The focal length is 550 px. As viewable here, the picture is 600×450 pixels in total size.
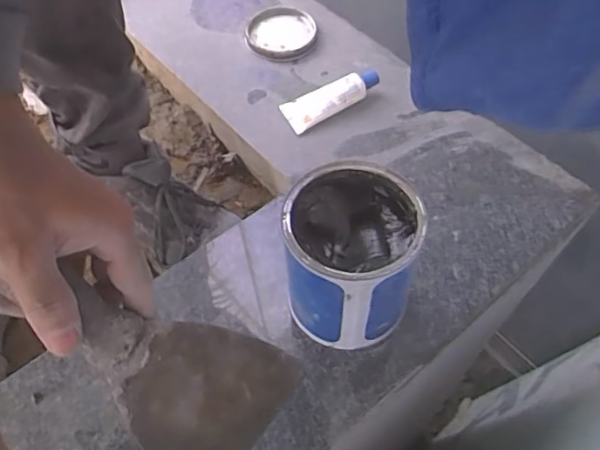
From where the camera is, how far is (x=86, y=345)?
285 mm

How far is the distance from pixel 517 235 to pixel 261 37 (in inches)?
15.02

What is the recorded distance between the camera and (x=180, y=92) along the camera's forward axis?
795 millimetres

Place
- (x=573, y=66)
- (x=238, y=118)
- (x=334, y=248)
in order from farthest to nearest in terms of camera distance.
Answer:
(x=238, y=118), (x=334, y=248), (x=573, y=66)

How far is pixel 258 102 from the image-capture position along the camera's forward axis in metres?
0.615

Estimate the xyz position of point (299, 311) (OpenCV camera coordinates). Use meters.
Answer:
(0.000, 0.071, 0.444)

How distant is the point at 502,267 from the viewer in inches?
19.54

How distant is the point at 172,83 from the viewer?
800 mm

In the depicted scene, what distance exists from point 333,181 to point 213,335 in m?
0.167

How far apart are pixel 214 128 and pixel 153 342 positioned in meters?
0.495

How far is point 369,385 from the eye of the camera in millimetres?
438

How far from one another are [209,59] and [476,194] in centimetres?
34.8

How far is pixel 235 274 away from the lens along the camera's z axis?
50.6 centimetres

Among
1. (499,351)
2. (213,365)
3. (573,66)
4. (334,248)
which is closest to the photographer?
(573,66)

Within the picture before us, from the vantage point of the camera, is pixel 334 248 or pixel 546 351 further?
pixel 546 351

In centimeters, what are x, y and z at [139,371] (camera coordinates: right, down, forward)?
(-8.8, 8.0, 29.9)

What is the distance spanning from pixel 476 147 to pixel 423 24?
0.452m

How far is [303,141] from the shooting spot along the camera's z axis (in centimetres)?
58.3

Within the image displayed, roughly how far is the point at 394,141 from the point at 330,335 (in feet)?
0.798

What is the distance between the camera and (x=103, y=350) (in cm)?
28.7

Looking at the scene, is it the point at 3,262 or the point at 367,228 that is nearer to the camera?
the point at 3,262

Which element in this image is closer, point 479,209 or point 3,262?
point 3,262

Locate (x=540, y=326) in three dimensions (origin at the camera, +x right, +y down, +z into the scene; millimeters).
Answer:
(497, 210, 1130)
